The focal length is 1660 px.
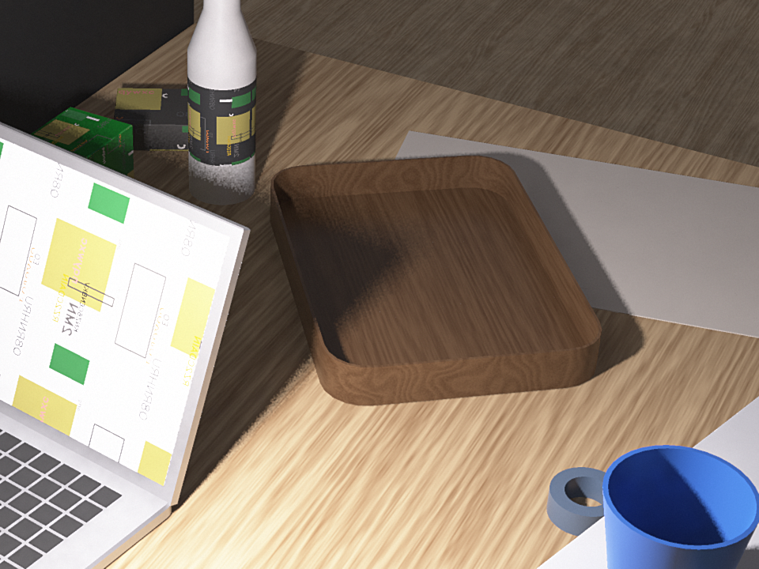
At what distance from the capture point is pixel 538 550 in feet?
3.717

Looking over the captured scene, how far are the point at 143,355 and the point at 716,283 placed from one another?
0.537 metres

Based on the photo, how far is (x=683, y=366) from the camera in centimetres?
132.2

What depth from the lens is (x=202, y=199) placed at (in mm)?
1494

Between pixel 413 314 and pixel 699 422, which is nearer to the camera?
pixel 699 422

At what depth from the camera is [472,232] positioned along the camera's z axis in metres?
1.467

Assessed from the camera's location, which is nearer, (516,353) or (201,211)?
(201,211)

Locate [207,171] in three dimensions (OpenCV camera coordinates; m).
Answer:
(-0.153, -0.101, 1.475)

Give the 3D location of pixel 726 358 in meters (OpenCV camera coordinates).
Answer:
(0.278, 0.059, 1.334)

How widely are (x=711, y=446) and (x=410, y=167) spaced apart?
50.3 centimetres

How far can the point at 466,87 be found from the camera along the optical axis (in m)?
3.819

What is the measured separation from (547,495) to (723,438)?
142 mm

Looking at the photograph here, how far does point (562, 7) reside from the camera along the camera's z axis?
13.862ft

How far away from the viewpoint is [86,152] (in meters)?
1.367

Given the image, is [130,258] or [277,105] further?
[277,105]

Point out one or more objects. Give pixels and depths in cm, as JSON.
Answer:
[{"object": "box", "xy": [155, 118], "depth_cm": 156.3}]

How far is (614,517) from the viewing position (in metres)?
0.917

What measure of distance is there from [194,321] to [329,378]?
0.174m
